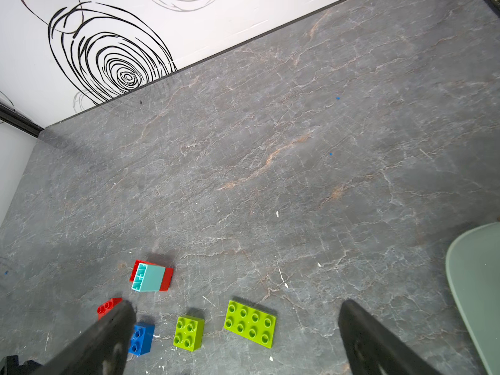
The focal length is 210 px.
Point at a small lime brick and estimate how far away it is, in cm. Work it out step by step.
Pixel: (190, 325)
Endpoints: (175, 331), (202, 335)
Size in pixels = sqrt((202 - 175)**2 + (335 - 331)**2) = 27 px
Real size ~ 3.6 cm
Depth = focal length * real size / size in pixels = 210 * 3.6 / 27 = 28.0 cm
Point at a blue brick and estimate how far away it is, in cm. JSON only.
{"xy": [140, 343], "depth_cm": 29.4}
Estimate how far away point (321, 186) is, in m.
0.299
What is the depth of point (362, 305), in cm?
23.5
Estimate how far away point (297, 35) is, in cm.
42.6
